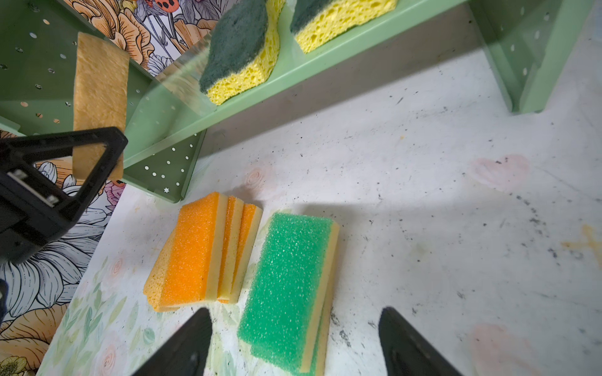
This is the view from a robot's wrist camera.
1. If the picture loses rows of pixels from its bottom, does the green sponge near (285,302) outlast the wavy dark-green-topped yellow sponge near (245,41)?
No
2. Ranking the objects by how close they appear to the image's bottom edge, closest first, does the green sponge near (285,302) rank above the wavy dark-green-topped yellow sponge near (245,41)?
Yes
